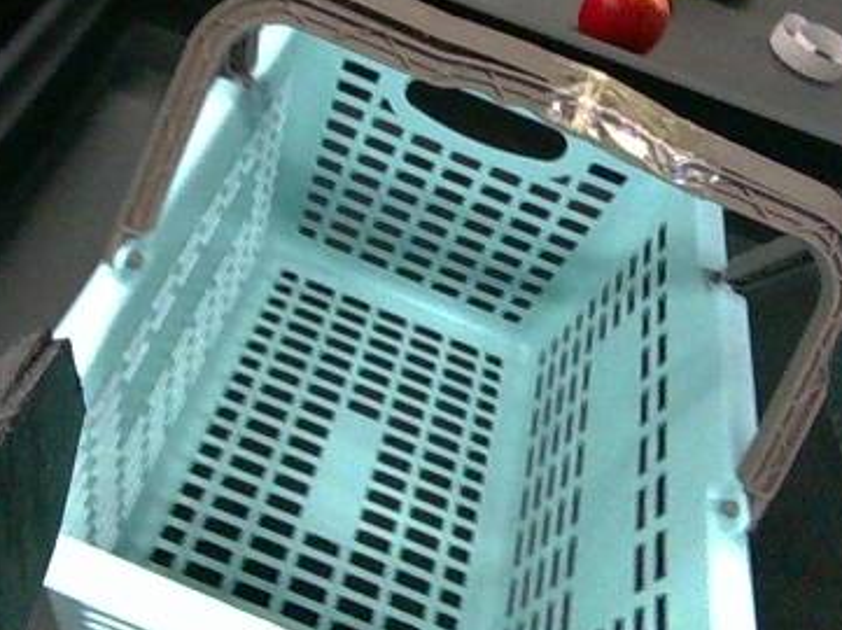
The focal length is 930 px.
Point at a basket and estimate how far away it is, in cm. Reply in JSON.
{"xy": [425, 463], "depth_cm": 58.9}
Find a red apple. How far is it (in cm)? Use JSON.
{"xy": [626, 8], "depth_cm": 102.5}
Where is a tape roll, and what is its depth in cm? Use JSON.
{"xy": [808, 47], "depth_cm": 118.3}
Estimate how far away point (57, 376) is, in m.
0.09
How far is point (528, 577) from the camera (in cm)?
51.8
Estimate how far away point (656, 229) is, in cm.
57.4
